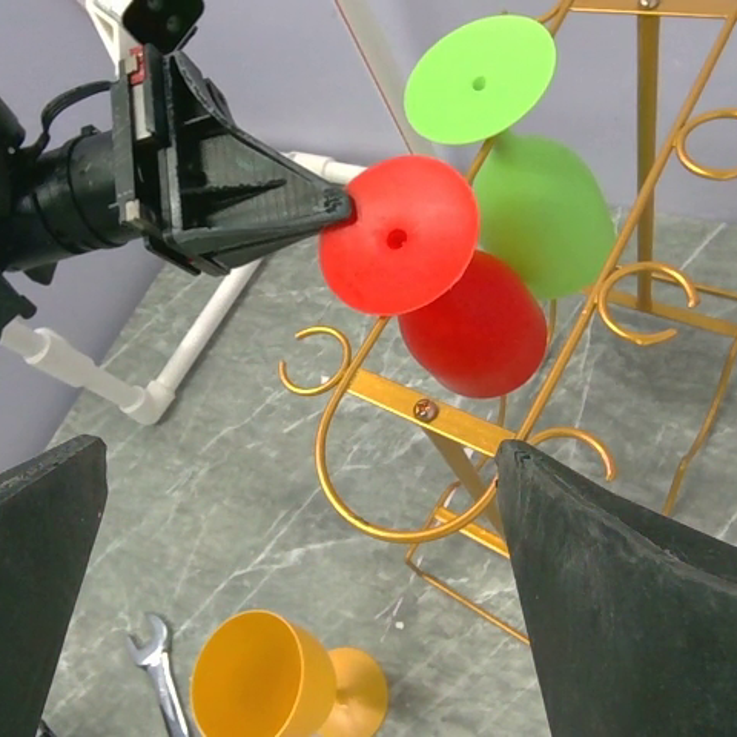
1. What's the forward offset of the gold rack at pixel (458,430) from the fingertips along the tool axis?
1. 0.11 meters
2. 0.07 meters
2
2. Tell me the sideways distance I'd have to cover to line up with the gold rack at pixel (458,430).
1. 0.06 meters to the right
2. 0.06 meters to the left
1
